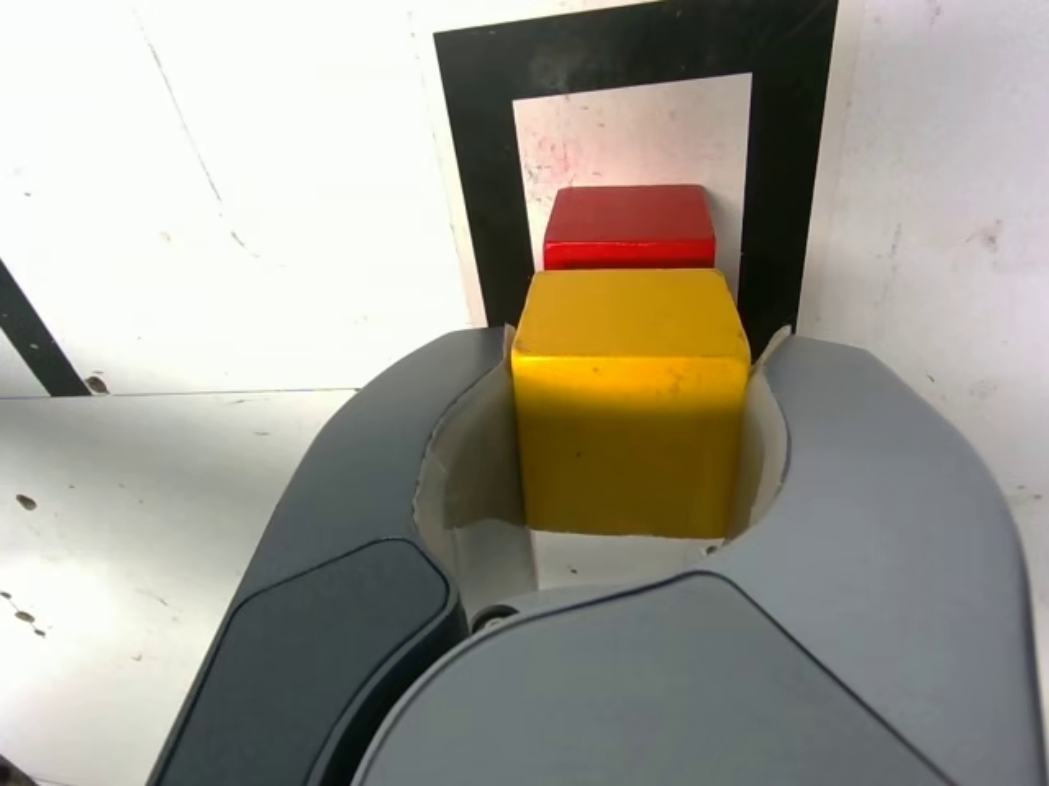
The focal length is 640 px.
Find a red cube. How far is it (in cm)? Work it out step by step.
Position in the image: (602, 228)
Edge pixels: (547, 228), (711, 226)
Span in the image = √((711 − 547)² + (228 − 226)²) = 164 px
Actual span ≈ 3.8 cm
Distance = focal length × actual span ÷ span in the image = 640 × 3.8 ÷ 164 = 14.8 cm
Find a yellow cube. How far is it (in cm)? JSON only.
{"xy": [628, 359], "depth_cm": 10.3}
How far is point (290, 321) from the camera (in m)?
0.222
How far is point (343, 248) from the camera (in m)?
0.202
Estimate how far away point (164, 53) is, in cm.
17.4
